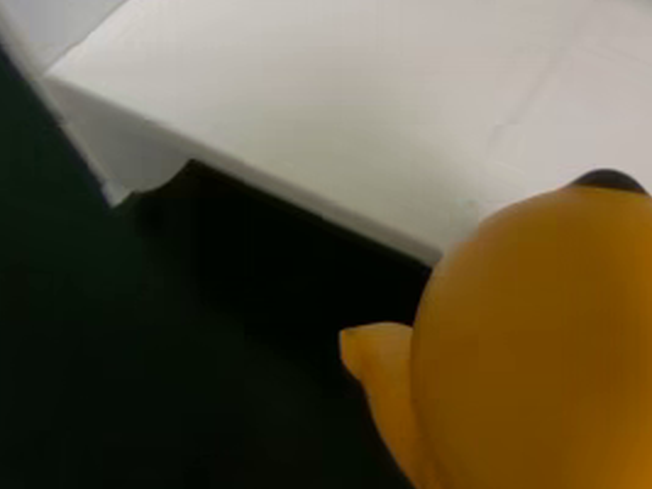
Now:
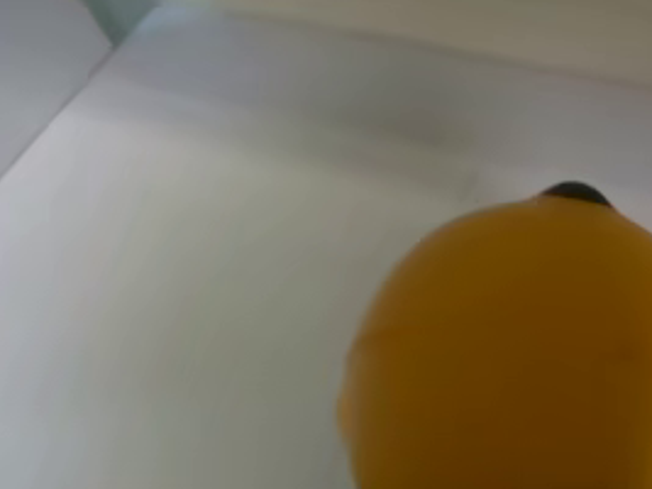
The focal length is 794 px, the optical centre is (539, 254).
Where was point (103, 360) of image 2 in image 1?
[326, 58]
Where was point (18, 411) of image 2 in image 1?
[260, 81]
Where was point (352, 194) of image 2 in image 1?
out of view
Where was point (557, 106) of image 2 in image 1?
out of view
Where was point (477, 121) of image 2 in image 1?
out of view
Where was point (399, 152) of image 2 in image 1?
out of view
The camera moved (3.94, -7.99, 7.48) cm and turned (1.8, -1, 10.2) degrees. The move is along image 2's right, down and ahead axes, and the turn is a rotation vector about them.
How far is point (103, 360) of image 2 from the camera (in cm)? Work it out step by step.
Same point in image 1: (326, 58)
Lens distortion: small
Corrected for the turn = (326, 58) rotated by (-1.8, 1, -10.2) degrees = (313, 124)
Disparity in y = 124 − 360 = -236 px
Pixels from centre = 124 − 254 = -130 px
Depth = (focal length × move down − pixels from centre × move ahead) ÷ disparity = (794 × (-7.99) − (-130) × 7.48) ÷ (-236) = (-6344.06 − (-972.4)) ÷ (-236) = -5371.66 ÷ (-236) = 22.8 cm
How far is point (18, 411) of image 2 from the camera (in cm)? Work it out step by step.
Same point in image 1: (260, 81)
Lens distortion: small
Corrected for the turn = (260, 81) rotated by (-1.8, 1, -10.2) degrees = (253, 158)
Disparity in y = 158 − 411 = -253 px
Pixels from centre = 158 − 254 = -96 px
Depth = (focal length × move down − pixels from centre × move ahead) ÷ disparity = (794 × (-7.99) − (-96) × 7.48) ÷ (-253) = (-6344.06 − (-718.08)) ÷ (-253) = -5625.98 ÷ (-253) = 22.2 cm
